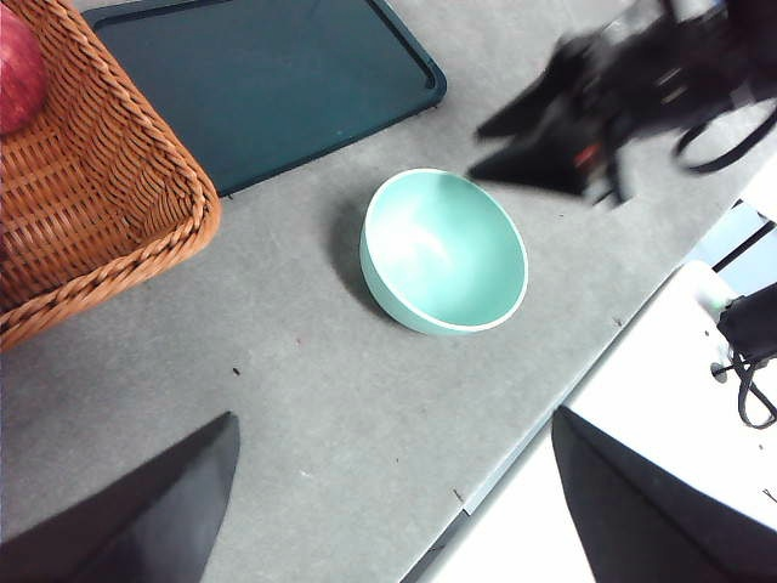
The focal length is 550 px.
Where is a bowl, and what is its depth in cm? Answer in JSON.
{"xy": [443, 249], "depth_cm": 42.7}
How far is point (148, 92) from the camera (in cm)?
37.9
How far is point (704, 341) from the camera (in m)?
0.503
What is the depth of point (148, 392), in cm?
30.5
